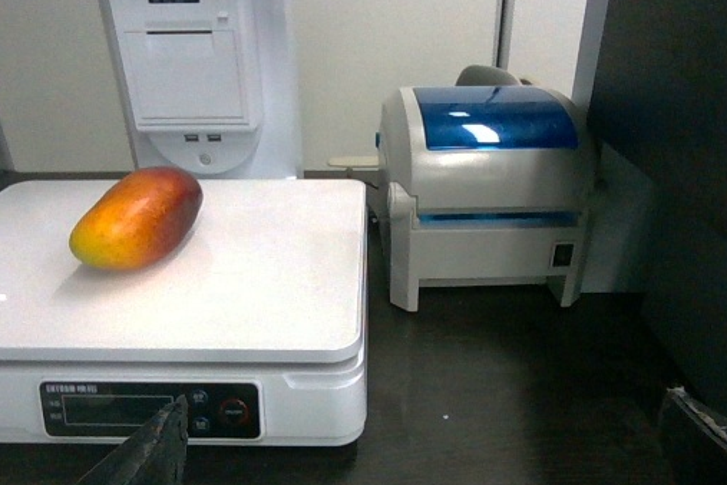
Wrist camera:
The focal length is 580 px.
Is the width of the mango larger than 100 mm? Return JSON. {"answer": false}
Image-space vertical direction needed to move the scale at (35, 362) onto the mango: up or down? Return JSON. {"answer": "up"}
